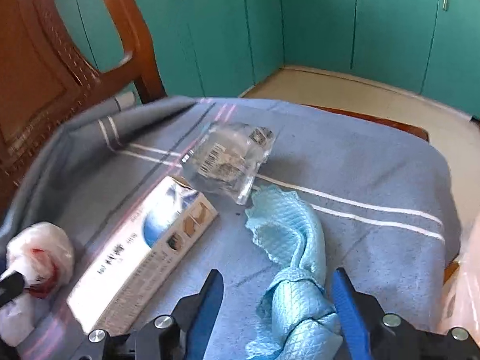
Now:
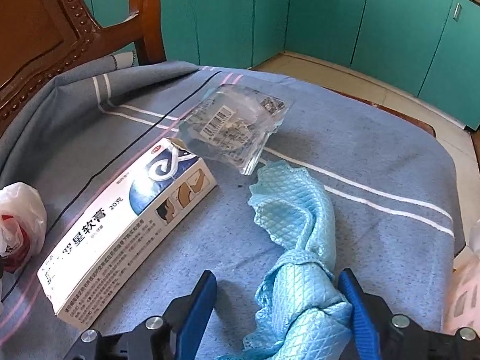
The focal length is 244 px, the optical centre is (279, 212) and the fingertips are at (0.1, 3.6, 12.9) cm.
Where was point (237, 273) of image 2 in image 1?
[238, 291]
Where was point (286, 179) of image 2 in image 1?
[279, 202]
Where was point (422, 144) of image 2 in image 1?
[411, 151]
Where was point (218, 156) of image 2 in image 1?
[216, 190]
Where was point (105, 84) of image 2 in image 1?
[110, 126]
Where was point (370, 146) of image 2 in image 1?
[358, 161]
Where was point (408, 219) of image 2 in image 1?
[395, 229]
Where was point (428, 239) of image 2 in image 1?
[415, 246]
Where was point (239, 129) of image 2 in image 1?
[231, 163]
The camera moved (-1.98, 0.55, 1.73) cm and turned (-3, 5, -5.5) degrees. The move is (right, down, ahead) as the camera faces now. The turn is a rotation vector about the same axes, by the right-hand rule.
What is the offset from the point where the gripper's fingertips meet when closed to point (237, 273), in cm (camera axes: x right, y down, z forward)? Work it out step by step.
Match in image 1: (238, 291)
Lens distortion: small
Corrected for the turn = (238, 291) rotated by (3, -5, 5.5) degrees = (210, 273)
Parallax in x = 210 − 237 = -27 px
Pixels from centre = 210 − 279 = -69 px
Depth = (focal length × move right − pixels from centre × move ahead) / parallax = (244 × (-1.98) − (-69) × 1.73) / (-27) = (-483.12 − (-119.37)) / (-27) = -363.75 / (-27) = 13.5 cm
Right of the camera = (x − centre x) × depth / focal length = (237 − 279) × 13.5 / 244 = -2.3 cm
Down from the camera = (y − centre y) × depth / focal length = (273 − 212) × 13.5 / 244 = 3.4 cm
From the fingertips = (right, down, depth) − fingertips = (-2.3, 3.4, 13.5) − (0.1, 3.6, 12.9) = (-2.4, -0.2, 0.6) cm
Between the fingers? maybe
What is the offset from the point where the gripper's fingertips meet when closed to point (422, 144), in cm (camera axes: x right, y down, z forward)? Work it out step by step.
Match in image 1: (411, 151)
Lens distortion: too large to triangulate
Depth by eye ≈ 19.1 cm
Right of the camera ≈ 13.2 cm
Down from the camera ≈ -6.3 cm
From the fingertips = (right, down, depth) − fingertips = (13.2, -6.3, 19.1) − (0.1, 3.6, 12.9) = (13.1, -9.9, 6.2) cm
Between the fingers? no
